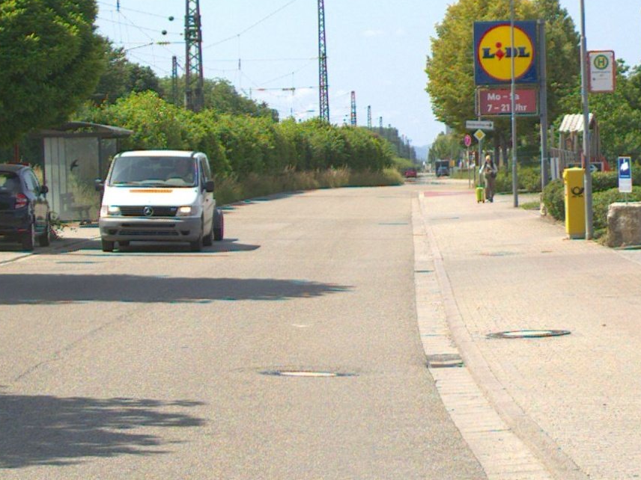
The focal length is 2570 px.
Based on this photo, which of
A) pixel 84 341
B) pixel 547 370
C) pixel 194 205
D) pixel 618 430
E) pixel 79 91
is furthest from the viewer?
pixel 79 91

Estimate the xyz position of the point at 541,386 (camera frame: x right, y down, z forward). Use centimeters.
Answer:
(157, 105, 1829)

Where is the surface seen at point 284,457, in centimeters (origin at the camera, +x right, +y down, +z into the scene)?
(-20, 119, 1414)

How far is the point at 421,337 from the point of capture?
955 inches

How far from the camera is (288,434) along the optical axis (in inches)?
605

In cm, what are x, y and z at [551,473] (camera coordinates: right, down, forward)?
(118, 119, 1312)

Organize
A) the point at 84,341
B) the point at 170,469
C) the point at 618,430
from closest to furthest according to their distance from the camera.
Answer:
the point at 170,469 → the point at 618,430 → the point at 84,341

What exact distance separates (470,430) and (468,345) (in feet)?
25.1

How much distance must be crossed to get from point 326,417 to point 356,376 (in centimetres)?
354

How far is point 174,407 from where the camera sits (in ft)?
56.3

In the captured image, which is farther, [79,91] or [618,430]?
[79,91]

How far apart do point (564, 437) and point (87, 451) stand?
273 centimetres

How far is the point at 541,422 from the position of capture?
15628 millimetres

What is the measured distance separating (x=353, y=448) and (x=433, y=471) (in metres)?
1.21

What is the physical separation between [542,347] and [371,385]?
11.7 ft

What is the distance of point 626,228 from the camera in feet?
156

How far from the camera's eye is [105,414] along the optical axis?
16.6 metres

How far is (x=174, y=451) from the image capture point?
47.7ft

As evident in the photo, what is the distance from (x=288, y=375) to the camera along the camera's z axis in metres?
20.0

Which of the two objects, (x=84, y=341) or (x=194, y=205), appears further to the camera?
(x=194, y=205)

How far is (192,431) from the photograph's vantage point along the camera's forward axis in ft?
51.1

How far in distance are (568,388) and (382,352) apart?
4.52m

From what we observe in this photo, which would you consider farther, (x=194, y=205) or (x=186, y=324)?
(x=194, y=205)
